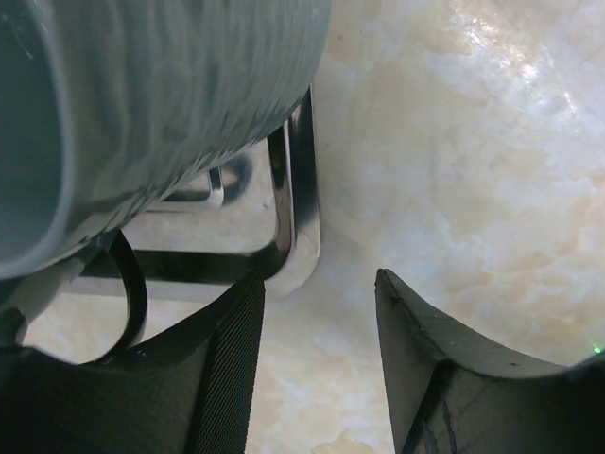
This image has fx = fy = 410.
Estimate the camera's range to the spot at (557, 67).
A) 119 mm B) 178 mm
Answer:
A
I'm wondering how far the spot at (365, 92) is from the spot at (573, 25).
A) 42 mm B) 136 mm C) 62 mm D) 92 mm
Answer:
C
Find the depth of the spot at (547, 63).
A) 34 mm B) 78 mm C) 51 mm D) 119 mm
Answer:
D
